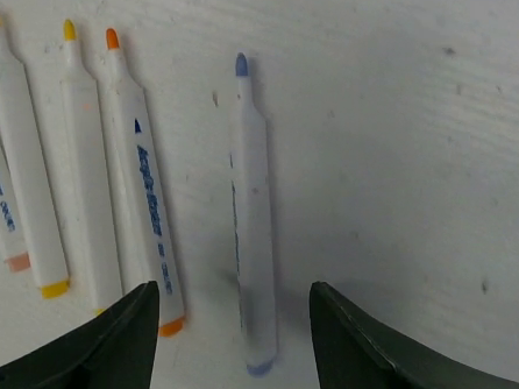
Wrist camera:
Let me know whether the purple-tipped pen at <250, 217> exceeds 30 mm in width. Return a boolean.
False

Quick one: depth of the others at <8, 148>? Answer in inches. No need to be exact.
7 in

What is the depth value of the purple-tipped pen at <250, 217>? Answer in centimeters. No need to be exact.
16 cm

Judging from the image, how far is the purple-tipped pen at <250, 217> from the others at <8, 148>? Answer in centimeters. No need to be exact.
10 cm

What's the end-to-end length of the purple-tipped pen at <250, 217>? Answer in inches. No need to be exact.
5 in

